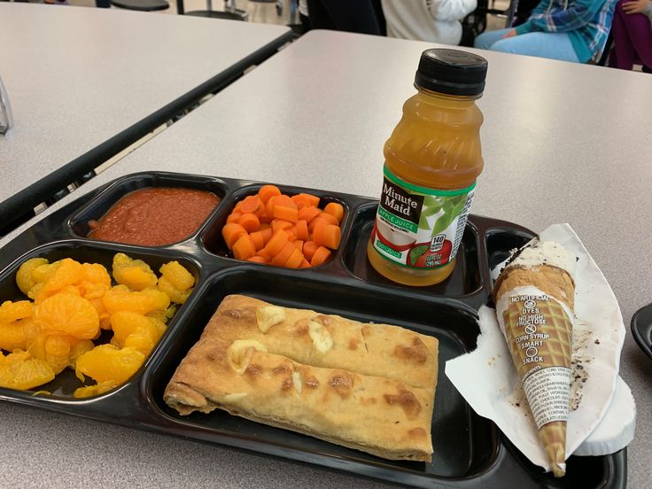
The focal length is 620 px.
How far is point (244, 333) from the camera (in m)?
0.365
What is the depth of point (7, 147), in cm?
56.0
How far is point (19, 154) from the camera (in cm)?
54.9
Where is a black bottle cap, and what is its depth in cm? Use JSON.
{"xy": [451, 72], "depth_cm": 34.4}
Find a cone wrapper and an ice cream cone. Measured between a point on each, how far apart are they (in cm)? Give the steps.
Cone wrapper: at (584, 364), depth ~ 34.7 cm
Ice cream cone: at (540, 343), depth ~ 34.3 cm
Gap across the image ~ 2.9 cm
Depth gap = 34.7 - 34.3 = 0.4 cm
Distance = sqrt(gap across the image**2 + depth gap**2) = sqrt(2.9**2 + 0.4**2) = 2.9 cm
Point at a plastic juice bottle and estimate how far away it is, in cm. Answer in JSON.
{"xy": [430, 171], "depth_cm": 38.6}
